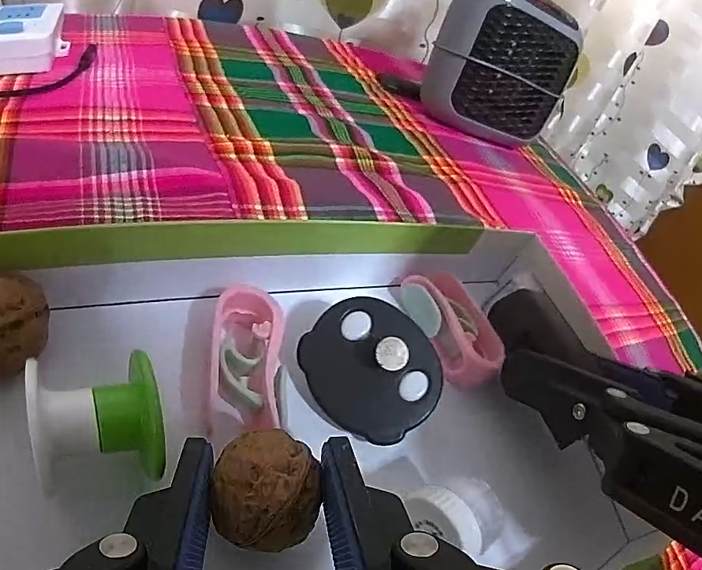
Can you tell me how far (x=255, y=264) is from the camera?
0.158m

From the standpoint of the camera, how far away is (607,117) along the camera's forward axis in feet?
2.481

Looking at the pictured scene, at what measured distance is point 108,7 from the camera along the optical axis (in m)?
0.341

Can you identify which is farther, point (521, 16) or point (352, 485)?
point (521, 16)

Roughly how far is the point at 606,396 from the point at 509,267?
109mm

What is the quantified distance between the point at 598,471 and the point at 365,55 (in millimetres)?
393

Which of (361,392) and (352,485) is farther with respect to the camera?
(361,392)

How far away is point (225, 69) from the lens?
30.3 cm

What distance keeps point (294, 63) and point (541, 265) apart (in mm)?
247

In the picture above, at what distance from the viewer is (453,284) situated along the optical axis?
0.194m

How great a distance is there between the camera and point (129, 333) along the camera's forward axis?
14.0cm

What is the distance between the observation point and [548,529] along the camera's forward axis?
15.6 cm

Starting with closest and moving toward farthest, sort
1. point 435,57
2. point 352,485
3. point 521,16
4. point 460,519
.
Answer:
1. point 352,485
2. point 460,519
3. point 521,16
4. point 435,57

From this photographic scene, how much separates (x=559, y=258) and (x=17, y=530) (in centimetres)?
31.3

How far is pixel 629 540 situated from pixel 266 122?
0.930ft

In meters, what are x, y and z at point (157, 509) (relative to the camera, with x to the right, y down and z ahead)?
(-0.037, 0.044, 0.082)

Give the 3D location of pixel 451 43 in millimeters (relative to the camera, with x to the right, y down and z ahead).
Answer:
(80, -177, 324)

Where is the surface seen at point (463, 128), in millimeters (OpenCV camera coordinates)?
(92, -125, 368)

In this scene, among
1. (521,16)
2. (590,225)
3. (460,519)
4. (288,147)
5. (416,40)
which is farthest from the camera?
(416,40)

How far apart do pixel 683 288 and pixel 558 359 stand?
3.130 ft

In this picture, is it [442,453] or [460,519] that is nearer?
[460,519]

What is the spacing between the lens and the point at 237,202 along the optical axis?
0.204 m

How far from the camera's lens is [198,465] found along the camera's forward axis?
0.099 metres
